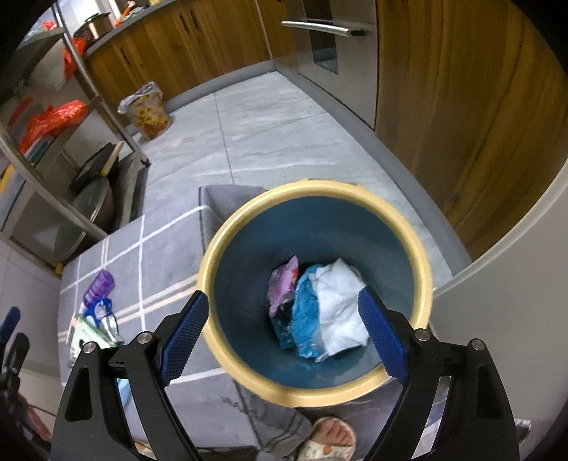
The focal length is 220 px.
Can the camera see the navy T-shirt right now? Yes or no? No
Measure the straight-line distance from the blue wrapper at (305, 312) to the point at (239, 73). About 144.8 cm
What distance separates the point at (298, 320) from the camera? About 36.8 cm
